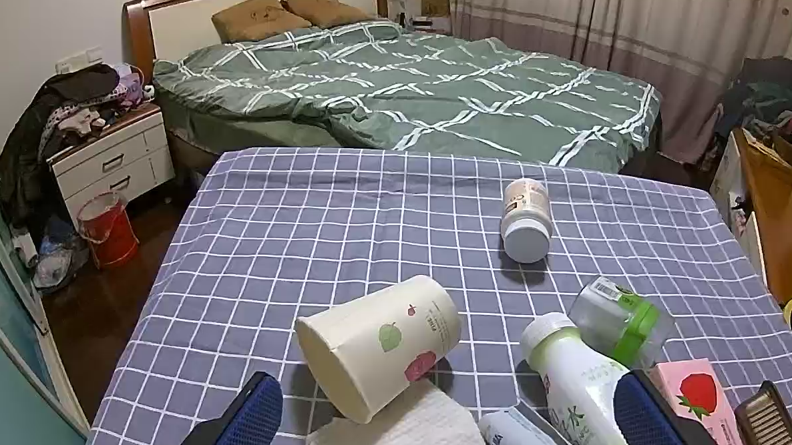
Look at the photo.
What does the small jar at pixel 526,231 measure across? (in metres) 0.045 metres
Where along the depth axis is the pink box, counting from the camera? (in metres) 0.217 metres
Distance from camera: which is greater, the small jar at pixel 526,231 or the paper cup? The small jar
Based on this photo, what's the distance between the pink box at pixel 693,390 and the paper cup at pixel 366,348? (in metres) 0.202 metres
